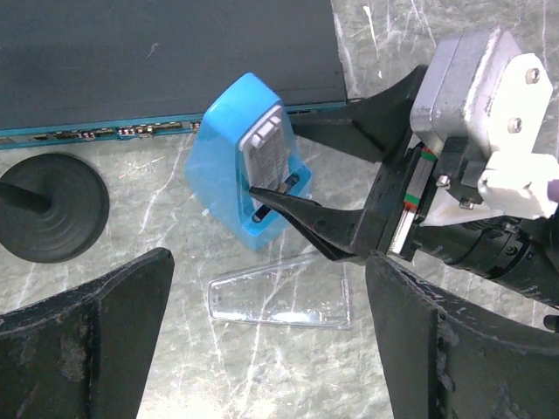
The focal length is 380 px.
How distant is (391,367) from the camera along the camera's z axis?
0.113 metres

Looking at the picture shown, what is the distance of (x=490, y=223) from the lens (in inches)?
7.60

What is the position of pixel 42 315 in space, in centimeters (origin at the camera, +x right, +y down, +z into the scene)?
(-5.1, 2.3, 8.0)

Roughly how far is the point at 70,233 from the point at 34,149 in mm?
103

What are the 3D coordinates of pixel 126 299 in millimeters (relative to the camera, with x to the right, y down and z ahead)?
(-43, 25, 105)

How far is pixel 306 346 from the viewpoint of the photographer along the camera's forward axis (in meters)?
0.379

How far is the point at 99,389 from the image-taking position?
91 millimetres

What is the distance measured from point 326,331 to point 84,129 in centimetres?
30.8

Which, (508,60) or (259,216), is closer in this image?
(508,60)

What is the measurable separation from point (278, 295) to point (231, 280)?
0.162 feet

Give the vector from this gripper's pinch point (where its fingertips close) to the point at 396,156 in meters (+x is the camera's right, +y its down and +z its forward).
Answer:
(0.076, -0.051, 0.081)

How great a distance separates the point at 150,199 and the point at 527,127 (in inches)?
13.38

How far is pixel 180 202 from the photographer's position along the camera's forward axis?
392mm

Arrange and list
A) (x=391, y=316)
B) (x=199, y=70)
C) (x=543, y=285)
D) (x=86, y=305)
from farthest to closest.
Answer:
(x=199, y=70) → (x=543, y=285) → (x=391, y=316) → (x=86, y=305)

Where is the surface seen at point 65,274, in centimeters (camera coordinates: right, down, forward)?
(-21.1, 6.4, 37.2)

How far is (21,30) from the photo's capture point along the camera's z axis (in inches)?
14.30

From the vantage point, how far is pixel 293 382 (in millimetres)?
372

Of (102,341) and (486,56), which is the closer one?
(102,341)

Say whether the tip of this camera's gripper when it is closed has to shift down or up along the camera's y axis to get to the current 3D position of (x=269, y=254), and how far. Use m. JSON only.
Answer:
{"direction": "down", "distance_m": 0.028}

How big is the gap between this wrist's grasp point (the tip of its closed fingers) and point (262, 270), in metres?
0.242

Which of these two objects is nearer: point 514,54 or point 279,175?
point 514,54

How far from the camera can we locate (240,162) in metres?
0.226

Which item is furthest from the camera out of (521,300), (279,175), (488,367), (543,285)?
(521,300)

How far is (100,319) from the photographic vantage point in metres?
0.091

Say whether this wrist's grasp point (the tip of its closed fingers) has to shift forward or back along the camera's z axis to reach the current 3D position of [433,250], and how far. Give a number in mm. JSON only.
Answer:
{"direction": "forward", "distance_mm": 62}

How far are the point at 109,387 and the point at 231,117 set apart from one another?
5.93 inches
